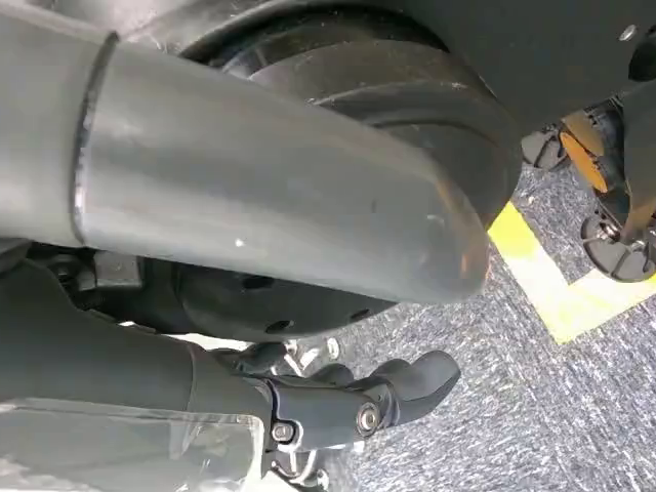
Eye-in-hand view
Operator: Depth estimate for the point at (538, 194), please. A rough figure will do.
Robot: 0.41 metres
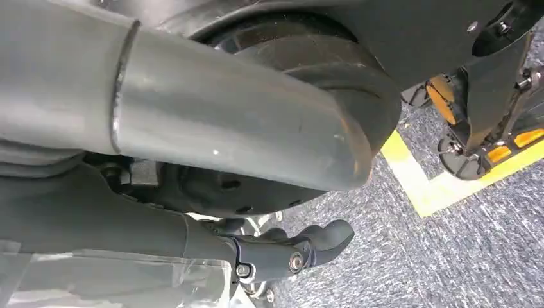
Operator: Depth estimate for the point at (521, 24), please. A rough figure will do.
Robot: 0.14 metres
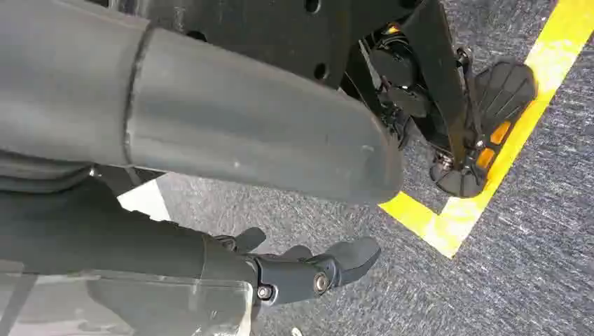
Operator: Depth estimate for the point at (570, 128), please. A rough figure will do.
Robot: 0.29 metres
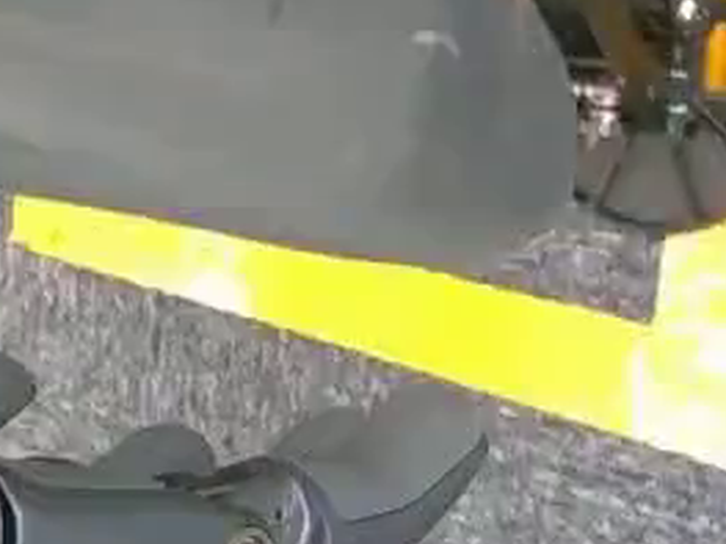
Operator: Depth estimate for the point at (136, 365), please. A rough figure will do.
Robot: 0.57 metres
